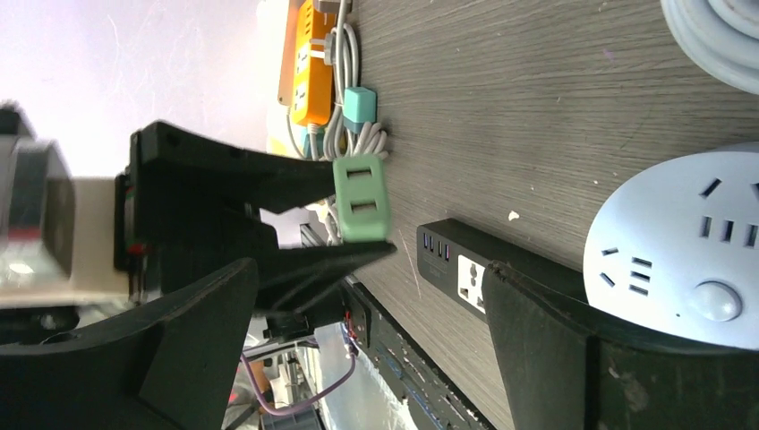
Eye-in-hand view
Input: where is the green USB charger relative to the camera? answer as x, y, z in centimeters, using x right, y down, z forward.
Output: -0.6, -0.8, 19.2
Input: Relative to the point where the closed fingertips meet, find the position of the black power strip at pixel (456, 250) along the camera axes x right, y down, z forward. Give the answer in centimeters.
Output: 6.3, 0.4, 13.3
